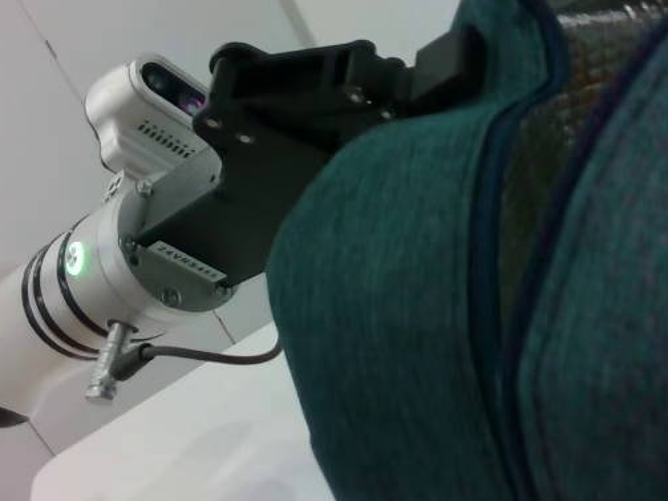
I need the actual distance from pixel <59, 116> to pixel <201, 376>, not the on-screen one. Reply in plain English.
~82.3 cm
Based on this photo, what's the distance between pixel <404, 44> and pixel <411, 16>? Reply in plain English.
6.2 cm
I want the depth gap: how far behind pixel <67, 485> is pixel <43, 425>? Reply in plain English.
Depth difference is 84.6 cm.
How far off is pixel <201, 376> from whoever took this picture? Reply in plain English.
Close to 69.3 cm.
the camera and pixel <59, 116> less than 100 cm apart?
No
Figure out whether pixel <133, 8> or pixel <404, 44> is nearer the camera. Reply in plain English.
The nearer one is pixel <404, 44>.
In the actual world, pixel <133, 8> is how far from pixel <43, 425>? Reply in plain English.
approx 74.1 cm
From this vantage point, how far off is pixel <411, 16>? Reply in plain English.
The depth is 95.6 cm.
